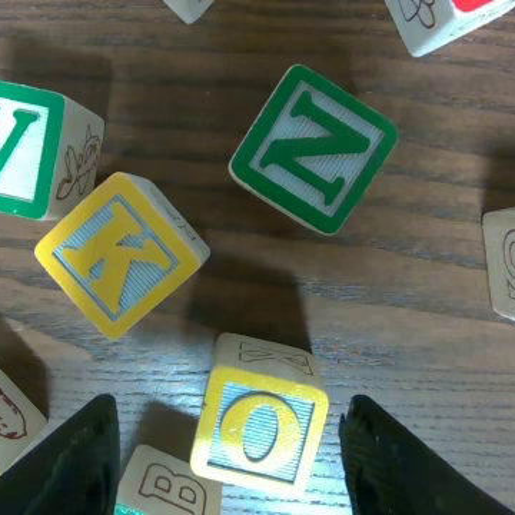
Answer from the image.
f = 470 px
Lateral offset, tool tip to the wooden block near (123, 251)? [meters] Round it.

0.02 meters to the left

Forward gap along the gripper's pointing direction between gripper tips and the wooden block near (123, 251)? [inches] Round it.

~1 inch

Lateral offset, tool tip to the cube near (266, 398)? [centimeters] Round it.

1 centimeter to the right

